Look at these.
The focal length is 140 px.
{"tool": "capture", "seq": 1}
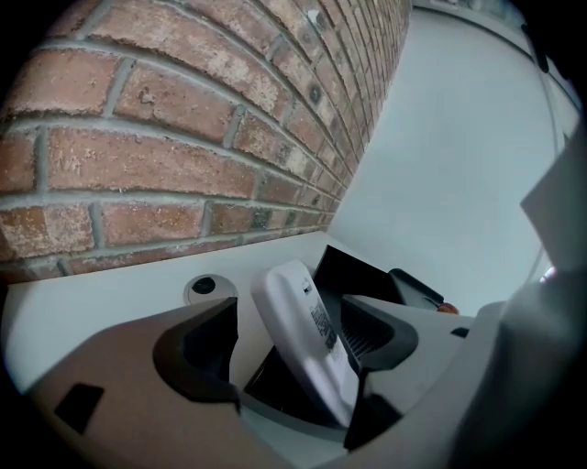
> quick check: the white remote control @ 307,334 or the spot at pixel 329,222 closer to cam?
the white remote control @ 307,334
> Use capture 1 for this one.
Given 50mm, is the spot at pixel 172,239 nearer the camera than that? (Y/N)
N
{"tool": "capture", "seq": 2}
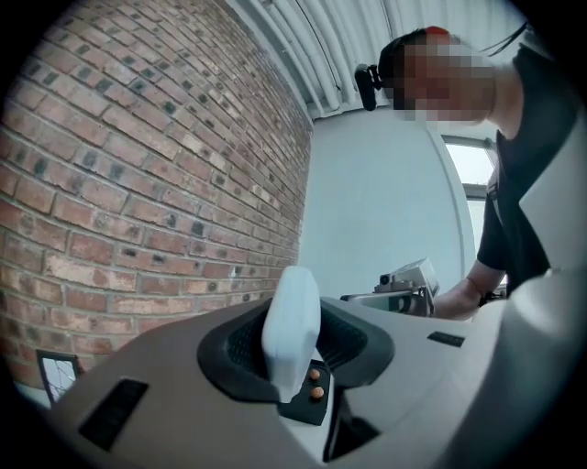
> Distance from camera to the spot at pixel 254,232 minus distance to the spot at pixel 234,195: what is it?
99mm
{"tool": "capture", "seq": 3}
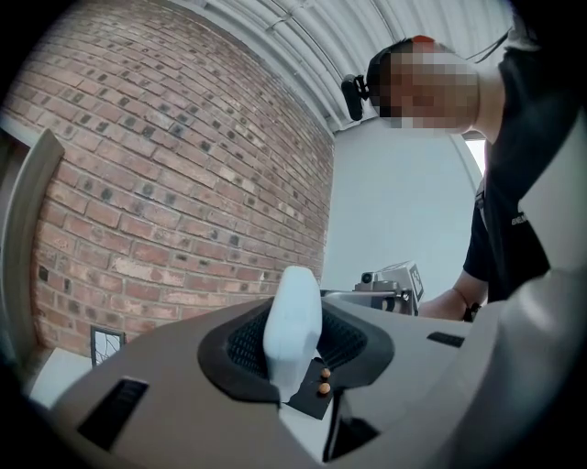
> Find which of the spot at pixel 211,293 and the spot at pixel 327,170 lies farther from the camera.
the spot at pixel 327,170
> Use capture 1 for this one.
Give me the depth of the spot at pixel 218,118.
107mm
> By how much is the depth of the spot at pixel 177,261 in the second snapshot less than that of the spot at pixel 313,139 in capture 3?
666mm
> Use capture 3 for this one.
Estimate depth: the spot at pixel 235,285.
499mm
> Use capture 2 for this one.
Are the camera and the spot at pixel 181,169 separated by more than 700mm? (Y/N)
N
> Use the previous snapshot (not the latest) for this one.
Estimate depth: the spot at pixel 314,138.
1198mm
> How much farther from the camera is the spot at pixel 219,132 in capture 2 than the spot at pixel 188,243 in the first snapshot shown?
243mm
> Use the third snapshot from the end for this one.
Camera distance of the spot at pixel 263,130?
152mm
